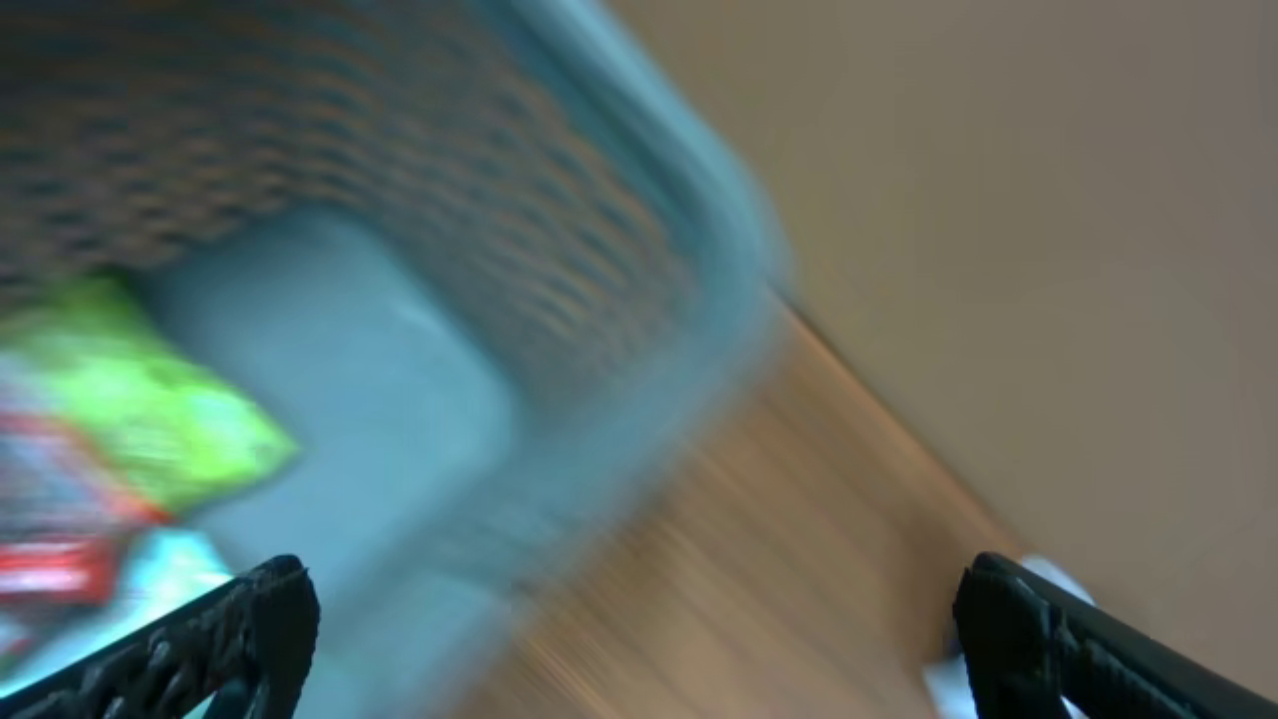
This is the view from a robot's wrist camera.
If the robot picked up the grey plastic basket @ (x=476, y=122) and carried it over to the green snack bag @ (x=188, y=440), would it move up or down in the image?
down

For the grey plastic basket @ (x=476, y=122) to end up at the green snack bag @ (x=188, y=440), does it shift right or left?
left

